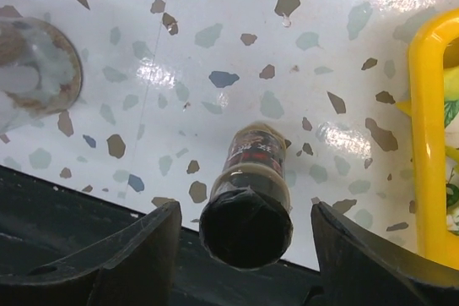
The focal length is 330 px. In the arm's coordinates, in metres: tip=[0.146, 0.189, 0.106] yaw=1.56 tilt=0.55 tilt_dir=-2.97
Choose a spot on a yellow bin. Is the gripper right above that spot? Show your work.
Yellow bin: pixel (433, 52)
Going straight down, the gripper lands at: (244, 209)
Offset right in the image ~ 0.082 m
Offset up in the image ~ 0.067 m
Image right, in the arm's axes = (cos(yaw), sin(yaw)) = (cos(1.56), sin(1.56)) = (0.011, 1.000)
Image up, in the arm's axes = (-sin(yaw), cos(yaw)) = (-1.000, 0.011)
Move = offset right * image right + offset up * image up = 0.082 * (0.011, 1.000) + 0.067 * (-1.000, 0.011) = (-0.066, 0.083) m
Goal = tip + move = (0.146, 0.189) + (-0.066, 0.083) = (0.080, 0.272) m
Length of the move = sqrt((-0.066)**2 + 0.083**2) = 0.106 m
Lined up (within 0.02 m)? 0.106 >= 0.02, so no
